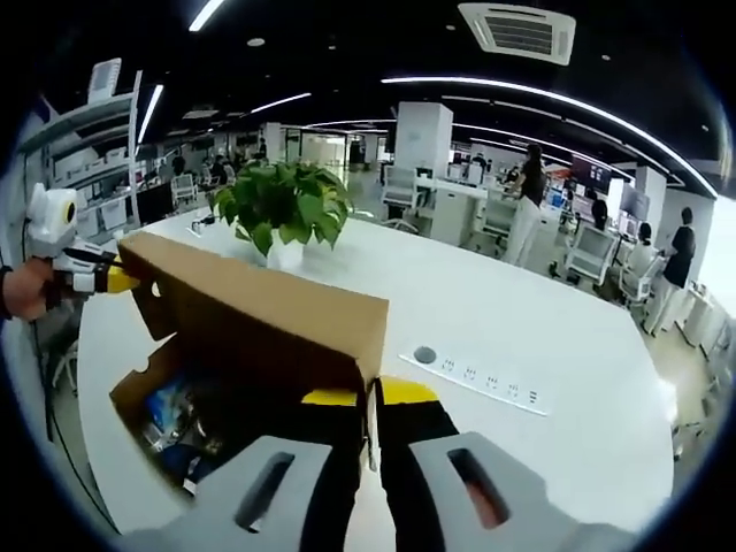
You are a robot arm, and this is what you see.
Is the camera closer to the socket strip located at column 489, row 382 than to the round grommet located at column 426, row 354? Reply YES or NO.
YES
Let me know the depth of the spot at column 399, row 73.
About 313.5 centimeters from the camera.
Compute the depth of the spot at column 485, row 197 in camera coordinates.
About 271.4 centimeters from the camera.
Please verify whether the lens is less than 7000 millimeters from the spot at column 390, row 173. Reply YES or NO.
YES
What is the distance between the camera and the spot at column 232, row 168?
Estimated at 520.2 centimeters.
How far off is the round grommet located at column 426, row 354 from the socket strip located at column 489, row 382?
12.4 centimeters
